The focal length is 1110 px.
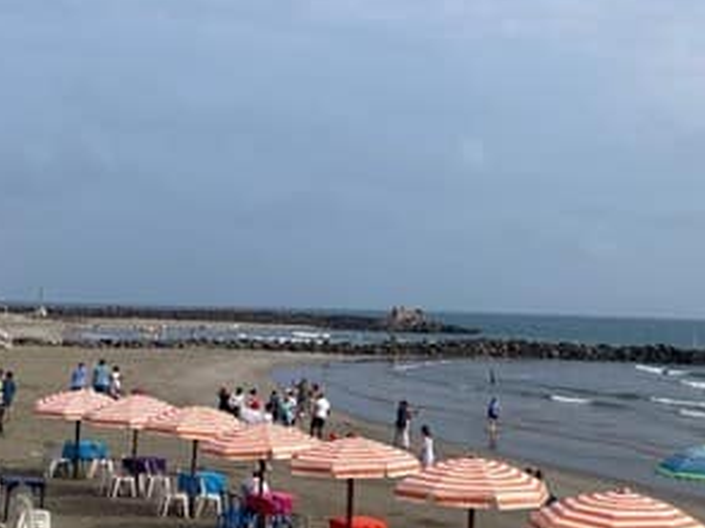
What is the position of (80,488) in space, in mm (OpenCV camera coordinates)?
(-4131, 3418, 17664)

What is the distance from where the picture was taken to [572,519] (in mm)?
9435

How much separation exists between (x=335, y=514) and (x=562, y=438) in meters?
17.9

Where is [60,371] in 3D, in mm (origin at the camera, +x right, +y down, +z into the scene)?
(-11414, 4195, 45273)

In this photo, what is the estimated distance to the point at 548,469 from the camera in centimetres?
2614

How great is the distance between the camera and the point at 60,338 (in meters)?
75.5

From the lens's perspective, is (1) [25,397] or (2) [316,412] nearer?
(2) [316,412]

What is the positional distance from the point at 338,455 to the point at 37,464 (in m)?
8.99

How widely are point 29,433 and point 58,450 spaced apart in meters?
5.06

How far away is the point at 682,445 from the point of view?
32.5m

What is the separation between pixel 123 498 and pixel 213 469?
159 inches

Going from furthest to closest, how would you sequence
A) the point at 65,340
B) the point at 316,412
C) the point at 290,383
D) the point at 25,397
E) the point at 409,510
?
the point at 65,340 → the point at 290,383 → the point at 25,397 → the point at 316,412 → the point at 409,510

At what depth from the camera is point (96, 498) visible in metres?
17.0

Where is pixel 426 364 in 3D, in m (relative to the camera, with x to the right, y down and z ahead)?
(5.00, 6.67, 74.06)

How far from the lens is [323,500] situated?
1836 cm

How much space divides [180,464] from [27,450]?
2790 mm

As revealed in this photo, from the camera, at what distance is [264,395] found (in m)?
44.2

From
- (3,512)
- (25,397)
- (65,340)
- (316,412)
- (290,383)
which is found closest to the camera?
(3,512)

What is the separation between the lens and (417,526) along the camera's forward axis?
16.7 m

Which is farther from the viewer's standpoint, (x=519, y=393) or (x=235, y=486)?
(x=519, y=393)

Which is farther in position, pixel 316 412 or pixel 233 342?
pixel 233 342

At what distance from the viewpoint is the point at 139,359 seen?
58.9 m

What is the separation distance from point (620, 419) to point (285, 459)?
94.5 feet
